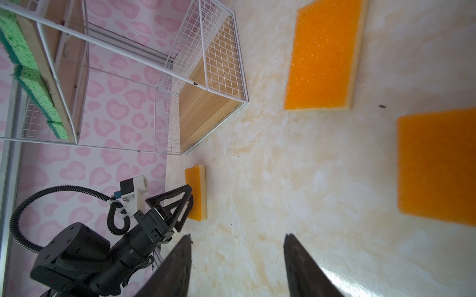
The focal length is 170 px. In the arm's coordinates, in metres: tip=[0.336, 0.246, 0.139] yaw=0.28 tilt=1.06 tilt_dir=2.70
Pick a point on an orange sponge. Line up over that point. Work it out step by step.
Orange sponge: at (424, 190)
Going straight down, the gripper lands at: (334, 212)
Offset right in the picture ≈ 0.067 m
Offset up in the picture ≈ 0.027 m
Picture right, in the arm's axes = (cos(yaw), sin(yaw)) = (cos(0.28), sin(0.28)) = (0.961, 0.276)
Picture up, in the arm's axes = (-sin(yaw), cos(yaw)) = (-0.276, 0.961)
Move = offset right × picture right + offset up × picture up = 0.067 × (0.961, 0.276) + 0.027 × (-0.276, 0.961) = (0.057, 0.044) m
Target = tip + move = (0.336, 0.246) + (0.057, 0.044) = (0.393, 0.290) m
Length of the move = √(0.057² + 0.044²) = 0.072 m
Lined up to begin with (within 0.02 m)? 0.072 ≥ 0.02, so no
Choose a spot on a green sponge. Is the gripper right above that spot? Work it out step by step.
Green sponge: at (57, 127)
Going straight down, the gripper lands at: (334, 212)
Offset right in the picture ≈ -0.344 m
Offset up in the picture ≈ 0.119 m
Picture right, in the arm's axes = (cos(yaw), sin(yaw)) = (cos(0.28), sin(0.28)) = (0.961, 0.276)
Picture up, in the arm's axes = (-sin(yaw), cos(yaw)) = (-0.276, 0.961)
Move = offset right × picture right + offset up × picture up = -0.344 × (0.961, 0.276) + 0.119 × (-0.276, 0.961) = (-0.363, 0.019) m
Target = tip + move = (0.336, 0.246) + (-0.363, 0.019) = (-0.027, 0.265) m
Length of the move = √((-0.363)² + 0.019²) = 0.363 m
Lined up (within 0.02 m)? 0.363 ≥ 0.02, so no
